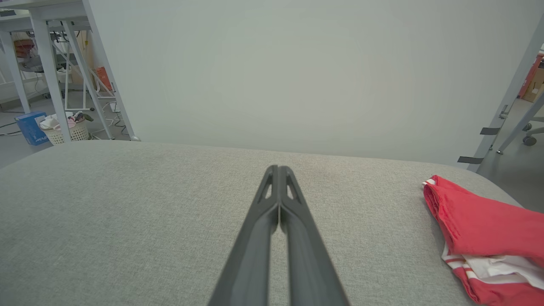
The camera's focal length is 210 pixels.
From where this photo was taken, how far away is pixel x=465, y=175, in mm?
=> 411 millimeters
which of pixel x=79, y=95 and pixel x=136, y=185 does the camera see from farther away
=> pixel x=79, y=95
distance from camera to pixel x=387, y=137, in mm?
=> 609 millimeters
From this vantage point, how far off is pixel x=355, y=156, in mm?
=> 659 millimeters
how far is it pixel x=465, y=175 to pixel x=355, y=156
Use mm.
=> 281 millimeters
